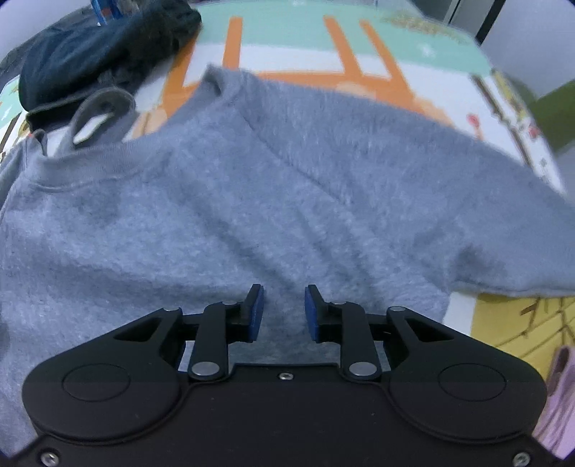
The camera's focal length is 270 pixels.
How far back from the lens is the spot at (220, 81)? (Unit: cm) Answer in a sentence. The spot at (220, 81) is at a depth of 22.2 centimetres.
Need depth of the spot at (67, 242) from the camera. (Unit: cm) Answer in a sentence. The spot at (67, 242) sits 17.5 centimetres from the camera.
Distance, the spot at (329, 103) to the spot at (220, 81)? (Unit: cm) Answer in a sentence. The spot at (329, 103) and the spot at (220, 81) sit about 10.6 centimetres from each other.
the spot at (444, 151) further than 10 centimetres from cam Yes.
